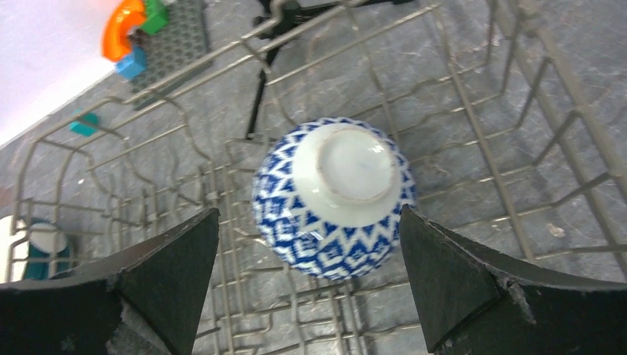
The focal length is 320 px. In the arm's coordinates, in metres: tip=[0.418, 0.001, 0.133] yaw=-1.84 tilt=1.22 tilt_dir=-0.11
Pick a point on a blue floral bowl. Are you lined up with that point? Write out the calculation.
Blue floral bowl: pixel (333, 185)
Spot straight below the gripper: (333, 224)
Gap right in the image ≈ 0.003 m
Gap up in the image ≈ 0.020 m
Image right, in the arm's axes = (cos(yaw), sin(yaw)) = (cos(-1.84), sin(-1.84)) = (-0.266, -0.964)
Image up, in the arm's axes = (-sin(yaw), cos(yaw)) = (0.964, -0.266)
Move = gap right · image right + gap up · image up = 0.003 · (-0.266, -0.964) + 0.020 · (0.964, -0.266) = (0.018, -0.008) m
Target = tip + move = (0.418, 0.001) + (0.018, -0.008) = (0.436, -0.007) m
Length of the move = √(0.018² + (-0.008)²) = 0.01970 m
Lined up (within 0.02 m)? 0.01970 < 0.02, so yes
